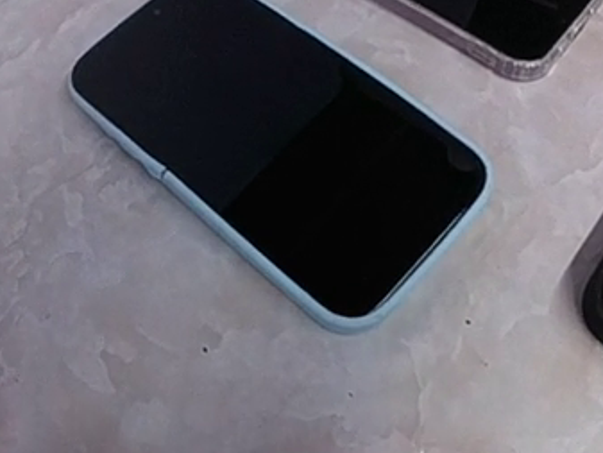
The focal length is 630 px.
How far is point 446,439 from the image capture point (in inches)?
6.73

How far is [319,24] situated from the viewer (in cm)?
23.9

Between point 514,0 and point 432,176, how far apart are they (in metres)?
0.089

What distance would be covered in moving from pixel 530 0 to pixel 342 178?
10.9 cm

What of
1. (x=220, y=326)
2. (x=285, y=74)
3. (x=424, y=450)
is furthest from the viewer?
(x=285, y=74)

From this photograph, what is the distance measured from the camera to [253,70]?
0.216 meters

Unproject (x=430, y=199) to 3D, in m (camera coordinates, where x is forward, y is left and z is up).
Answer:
(0.191, -0.039, 0.008)

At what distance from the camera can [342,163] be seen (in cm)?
19.9

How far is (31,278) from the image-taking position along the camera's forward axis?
0.675ft

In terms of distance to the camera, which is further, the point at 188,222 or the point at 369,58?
the point at 369,58

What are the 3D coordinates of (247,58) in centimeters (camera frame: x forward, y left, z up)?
(21.9, 2.0, 5.9)

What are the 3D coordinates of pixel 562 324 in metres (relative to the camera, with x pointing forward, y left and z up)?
(0.181, -0.080, -0.030)

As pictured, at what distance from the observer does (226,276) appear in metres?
0.199

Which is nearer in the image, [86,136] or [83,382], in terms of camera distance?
[83,382]

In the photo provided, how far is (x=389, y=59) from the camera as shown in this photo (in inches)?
8.99

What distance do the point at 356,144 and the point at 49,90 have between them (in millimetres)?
129

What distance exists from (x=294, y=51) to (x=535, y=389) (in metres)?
0.139

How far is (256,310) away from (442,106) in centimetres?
9.6

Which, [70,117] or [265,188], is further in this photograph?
[70,117]

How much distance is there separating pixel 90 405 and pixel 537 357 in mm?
139

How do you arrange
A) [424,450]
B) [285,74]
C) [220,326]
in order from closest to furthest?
[424,450] → [220,326] → [285,74]

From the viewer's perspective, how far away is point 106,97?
0.218 meters

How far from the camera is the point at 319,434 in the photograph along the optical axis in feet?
0.576
